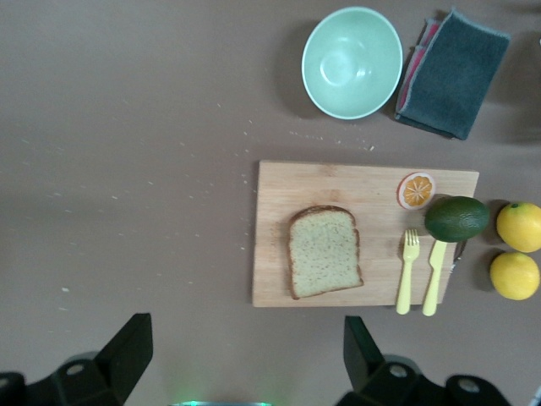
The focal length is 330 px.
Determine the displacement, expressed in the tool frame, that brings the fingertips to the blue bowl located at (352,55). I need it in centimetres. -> The hand-frame displacement from the fingertips to the blue bowl located at (352,55) is 11.3 cm right, 21.7 cm up and 27.0 cm forward.
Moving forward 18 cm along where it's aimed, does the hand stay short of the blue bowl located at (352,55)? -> Yes
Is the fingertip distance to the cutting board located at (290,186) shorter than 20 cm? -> No
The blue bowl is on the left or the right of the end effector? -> Right, that's it.
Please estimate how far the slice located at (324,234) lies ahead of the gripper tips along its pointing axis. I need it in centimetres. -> That'd be 31.2 cm.
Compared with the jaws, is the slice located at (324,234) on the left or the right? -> My answer: right.
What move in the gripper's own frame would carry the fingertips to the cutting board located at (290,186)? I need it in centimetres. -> It's 3.9 cm right, 5.0 cm up and 30.6 cm forward in the gripper's frame.
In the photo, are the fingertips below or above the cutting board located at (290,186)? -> The fingertips appear below the cutting board located at (290,186) in the photo.
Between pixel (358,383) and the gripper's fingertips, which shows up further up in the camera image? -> In the camera image, the gripper's fingertips appear further up.
